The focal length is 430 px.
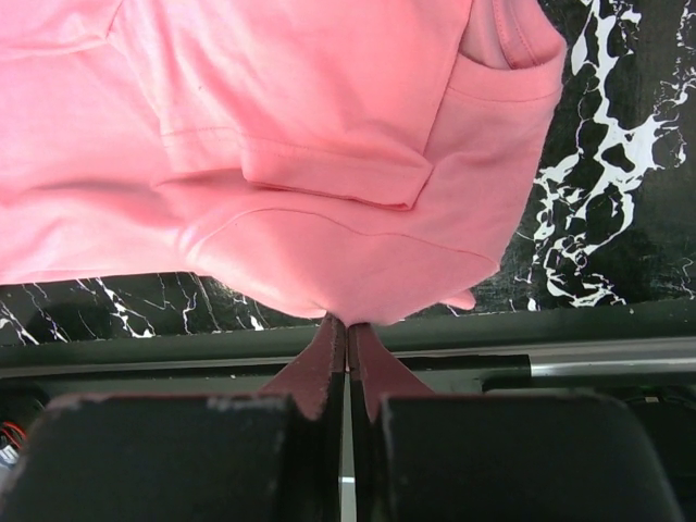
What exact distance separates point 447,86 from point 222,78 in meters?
0.119

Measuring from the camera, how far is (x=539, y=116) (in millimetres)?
194

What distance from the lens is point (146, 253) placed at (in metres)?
0.281

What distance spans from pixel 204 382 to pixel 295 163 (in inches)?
8.61

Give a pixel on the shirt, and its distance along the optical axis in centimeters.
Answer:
(325,219), 20.4 centimeters

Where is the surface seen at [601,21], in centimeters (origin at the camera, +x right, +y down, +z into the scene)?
(11.0, -10.8, 18.5)

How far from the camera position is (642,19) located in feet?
0.598

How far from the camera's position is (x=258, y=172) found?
23.2 centimetres

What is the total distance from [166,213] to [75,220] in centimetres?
7.6

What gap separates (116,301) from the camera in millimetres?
332

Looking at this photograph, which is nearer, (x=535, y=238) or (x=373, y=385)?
(x=373, y=385)

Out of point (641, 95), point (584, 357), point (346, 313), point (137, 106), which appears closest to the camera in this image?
point (346, 313)

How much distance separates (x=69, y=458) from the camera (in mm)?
32

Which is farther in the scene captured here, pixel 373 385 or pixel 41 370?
pixel 41 370

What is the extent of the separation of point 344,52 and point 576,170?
132 mm

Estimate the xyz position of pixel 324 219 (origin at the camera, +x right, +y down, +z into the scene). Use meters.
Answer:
(-0.013, -0.022, 0.204)

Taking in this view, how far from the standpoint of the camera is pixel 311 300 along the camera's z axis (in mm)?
166

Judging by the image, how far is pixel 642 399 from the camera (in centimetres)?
26.0
